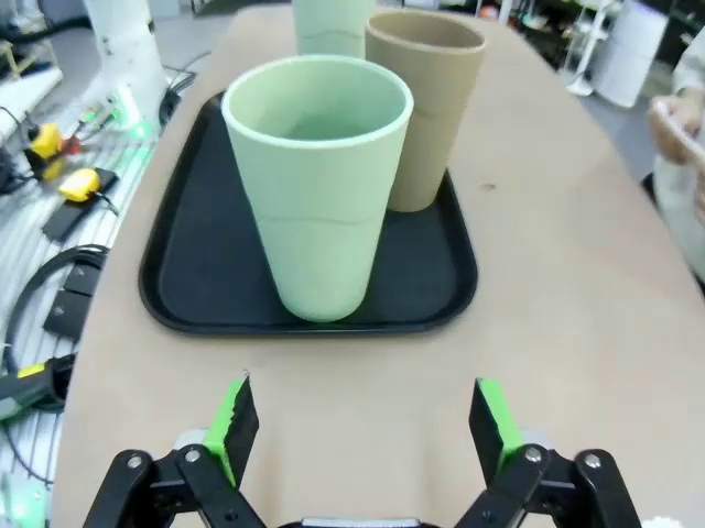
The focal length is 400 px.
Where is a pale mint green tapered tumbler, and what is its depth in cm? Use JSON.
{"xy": [316, 121], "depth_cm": 21.8}
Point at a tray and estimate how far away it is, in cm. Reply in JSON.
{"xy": [206, 283], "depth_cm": 29.4}
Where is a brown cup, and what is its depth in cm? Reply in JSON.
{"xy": [432, 50], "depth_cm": 21.0}
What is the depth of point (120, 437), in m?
0.222
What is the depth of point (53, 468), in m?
0.313
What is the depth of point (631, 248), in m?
0.346
